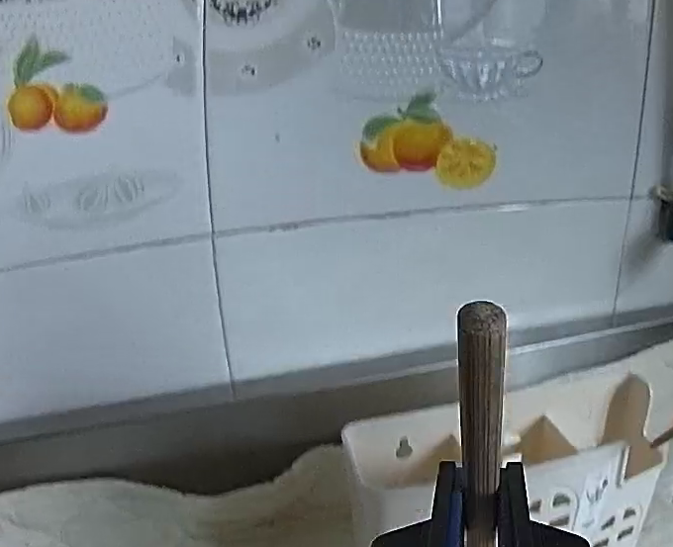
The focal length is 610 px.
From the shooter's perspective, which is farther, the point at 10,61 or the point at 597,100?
the point at 597,100

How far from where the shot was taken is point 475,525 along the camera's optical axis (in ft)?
0.36

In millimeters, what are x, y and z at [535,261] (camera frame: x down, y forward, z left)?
(-10, 461, -155)

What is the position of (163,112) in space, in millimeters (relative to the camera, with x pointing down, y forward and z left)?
(-97, 354, 108)

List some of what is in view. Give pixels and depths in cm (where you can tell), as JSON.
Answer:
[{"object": "white plastic utensil holder", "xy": [584, 479], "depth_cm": 29.6}, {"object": "brown wooden chopstick", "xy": [480, 400]}]

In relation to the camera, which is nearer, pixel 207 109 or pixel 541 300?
pixel 207 109

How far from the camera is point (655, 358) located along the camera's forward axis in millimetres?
486

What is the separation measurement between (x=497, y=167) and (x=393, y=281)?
0.11 m

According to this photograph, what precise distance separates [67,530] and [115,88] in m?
0.30

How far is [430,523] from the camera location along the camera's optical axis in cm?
9.6

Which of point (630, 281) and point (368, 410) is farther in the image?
point (630, 281)

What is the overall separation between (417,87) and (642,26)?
0.19 m

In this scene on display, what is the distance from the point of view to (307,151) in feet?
1.27

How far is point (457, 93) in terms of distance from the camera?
0.40 metres

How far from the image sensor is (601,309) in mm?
497

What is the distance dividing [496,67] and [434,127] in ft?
0.20

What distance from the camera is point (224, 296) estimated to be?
0.41m

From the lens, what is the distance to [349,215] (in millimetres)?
410
